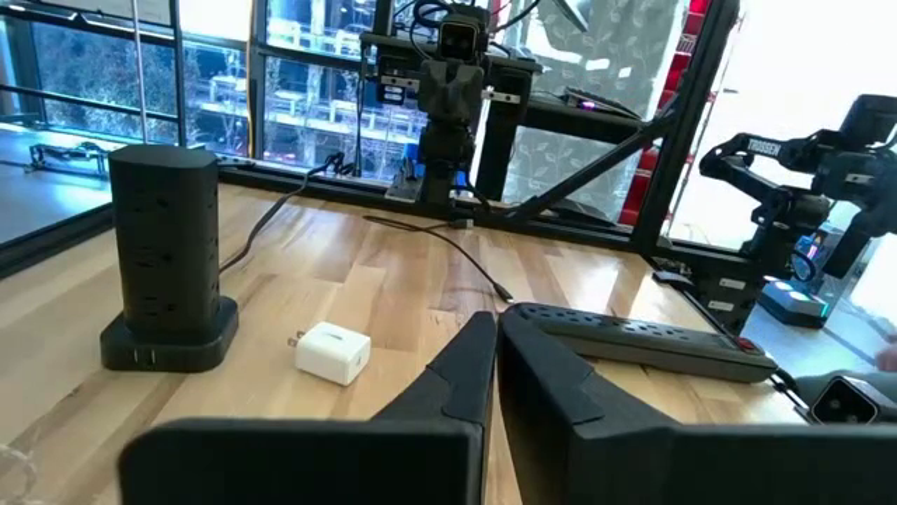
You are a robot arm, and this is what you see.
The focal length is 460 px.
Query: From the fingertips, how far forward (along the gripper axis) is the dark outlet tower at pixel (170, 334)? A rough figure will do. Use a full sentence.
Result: Looking down the gripper's axis, the fingertips are behind the dark outlet tower at pixel (170, 334) by 20 centimetres.
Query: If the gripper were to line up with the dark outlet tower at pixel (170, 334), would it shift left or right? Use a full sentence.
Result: To bring the tool in line with the dark outlet tower at pixel (170, 334), nudge it left.
